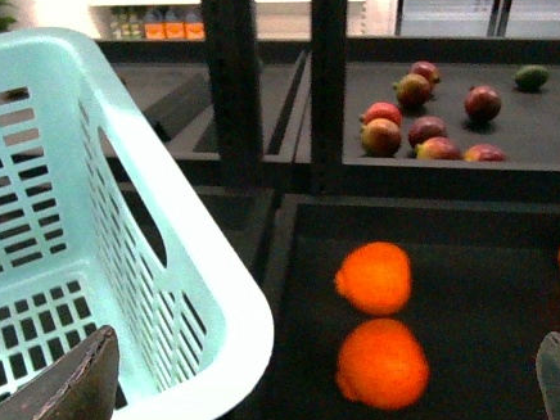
Q1. Please report the distance between the lens and the surface at (208, 218). Measure in centimetres. Leave out the unit.
A1. 22.9

Q2. How far away from the viewer does the surface at (236, 307) sit (centimetres)? Leave out the unit.
A2. 19.6

Q3. How far away does the surface at (139, 332) sit from the point where this was shot (centimetres)? Leave out the unit.
A3. 33.9

Q4. I need to know: is the surface at (176, 306) nearer the camera than the surface at (549, 380) is?
A4. no

Q5. Quick one: depth of the surface at (93, 197) (centimetres)? Leave out the unit.
A5. 37.4

